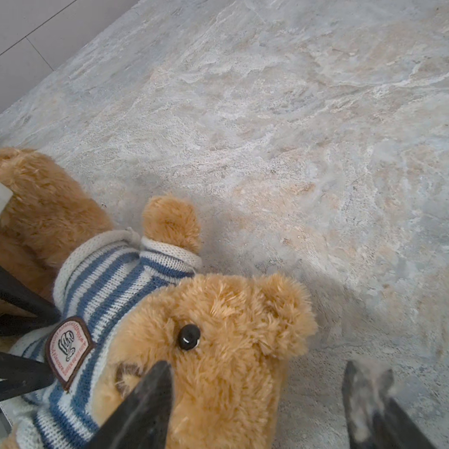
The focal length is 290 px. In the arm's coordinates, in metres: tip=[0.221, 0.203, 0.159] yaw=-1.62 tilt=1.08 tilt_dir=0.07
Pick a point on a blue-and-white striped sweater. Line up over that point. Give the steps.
Blue-and-white striped sweater: pixel (118, 266)
Spot straight below the gripper: (281, 396)
Offset right in the image ≈ -0.108 m
Offset up in the image ≈ 0.076 m
Image right, in the arm's axes = (cos(yaw), sin(yaw)) = (cos(-1.62), sin(-1.62)) = (-0.049, -0.999)
Image up, in the arm's axes = (-sin(yaw), cos(yaw)) = (0.999, -0.049)
Move = offset right * image right + offset up * image up = -0.108 * (-0.049, -0.999) + 0.076 * (0.999, -0.049) = (0.081, 0.104) m
New position = tip + move = (0.221, 0.203) + (0.081, 0.104) = (0.302, 0.307) m
Distance to move = sqrt(0.081^2 + 0.104^2) = 0.132 m
Lined up to begin with (within 0.02 m)? 0.132 >= 0.02, so no
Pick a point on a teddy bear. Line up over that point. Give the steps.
Teddy bear: pixel (226, 327)
Spot straight below the gripper: (281, 396)
Offset right in the image ≈ -0.027 m
Offset up in the image ≈ 0.032 m
Image right, in the arm's axes = (cos(yaw), sin(yaw)) = (cos(-1.62), sin(-1.62)) = (-0.049, -0.999)
Image up, in the arm's axes = (-sin(yaw), cos(yaw)) = (0.999, -0.049)
Move = offset right * image right + offset up * image up = -0.027 * (-0.049, -0.999) + 0.032 * (0.999, -0.049) = (0.033, 0.025) m
New position = tip + move = (0.221, 0.203) + (0.033, 0.025) = (0.254, 0.228) m
Distance to move = sqrt(0.033^2 + 0.025^2) = 0.041 m
Lined up to begin with (within 0.02 m)? 0.041 >= 0.02, so no
